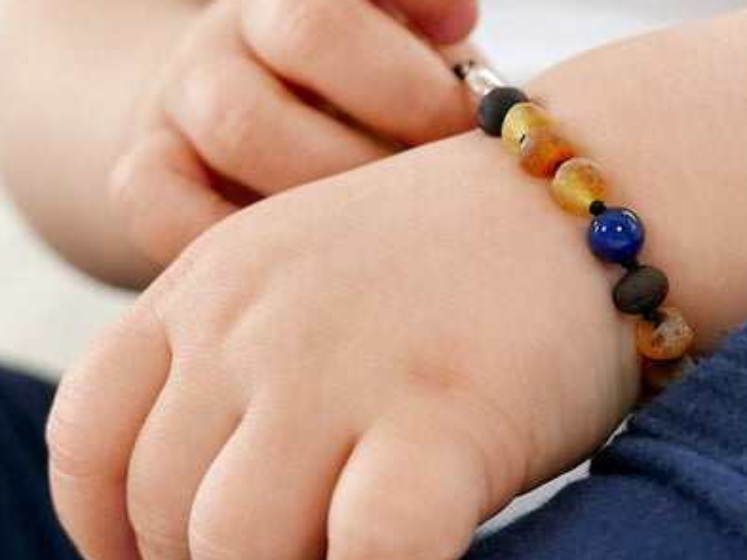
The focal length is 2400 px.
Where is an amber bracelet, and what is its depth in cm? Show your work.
Position in the image: (605, 221)
Endpoints: (476, 61), (689, 369)
Size in the image = √((689 - 476)² + (369 - 61)²) = 374 px
Actual size ≈ 4.2 cm
Depth = focal length × actual size / size in the image = 2400 × 4.2 / 374 = 27.0 cm
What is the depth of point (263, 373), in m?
0.26
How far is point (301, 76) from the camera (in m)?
0.30
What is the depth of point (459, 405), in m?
0.25
